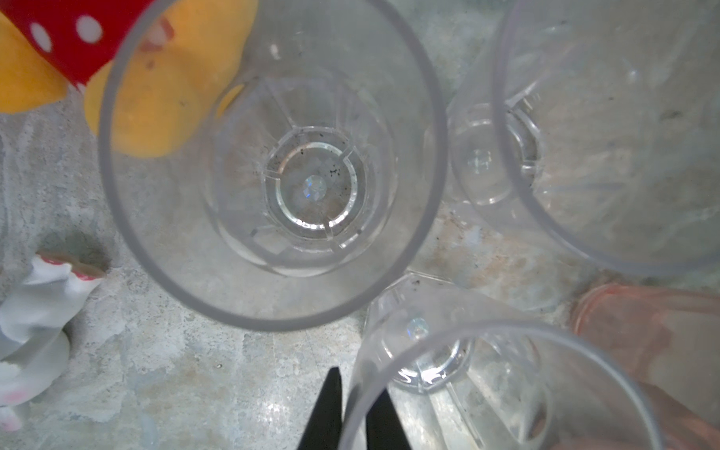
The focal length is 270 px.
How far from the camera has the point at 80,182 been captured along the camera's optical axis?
0.147m

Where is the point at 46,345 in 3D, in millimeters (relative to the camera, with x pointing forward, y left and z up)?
(128, 158, -56)

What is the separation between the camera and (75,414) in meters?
0.152

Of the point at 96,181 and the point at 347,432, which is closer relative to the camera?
the point at 347,432

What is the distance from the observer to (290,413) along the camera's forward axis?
15.7 cm

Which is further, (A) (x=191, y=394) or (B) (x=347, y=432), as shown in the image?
(A) (x=191, y=394)

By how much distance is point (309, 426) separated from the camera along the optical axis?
6.8cm

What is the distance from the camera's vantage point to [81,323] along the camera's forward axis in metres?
0.150

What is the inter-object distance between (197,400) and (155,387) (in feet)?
0.085

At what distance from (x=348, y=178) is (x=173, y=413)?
16.7cm

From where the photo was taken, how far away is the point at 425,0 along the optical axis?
0.152 m

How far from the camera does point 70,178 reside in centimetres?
14.7

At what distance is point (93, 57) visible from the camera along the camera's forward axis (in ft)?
0.315

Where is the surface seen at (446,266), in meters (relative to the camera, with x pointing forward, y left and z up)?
(0.158, -0.050, -0.023)

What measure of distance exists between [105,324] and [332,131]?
0.556 ft

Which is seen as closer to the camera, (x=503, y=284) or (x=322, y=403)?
(x=322, y=403)

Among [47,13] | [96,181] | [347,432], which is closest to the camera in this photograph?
[347,432]

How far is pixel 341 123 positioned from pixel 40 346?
0.186m

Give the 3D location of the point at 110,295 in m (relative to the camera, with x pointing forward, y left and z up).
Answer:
(0.150, 0.146, -0.039)

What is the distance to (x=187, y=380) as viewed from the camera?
154 mm

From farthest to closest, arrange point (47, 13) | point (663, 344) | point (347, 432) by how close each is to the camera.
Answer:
1. point (663, 344)
2. point (47, 13)
3. point (347, 432)

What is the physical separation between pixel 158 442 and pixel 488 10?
304 millimetres

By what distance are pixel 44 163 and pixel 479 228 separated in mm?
253
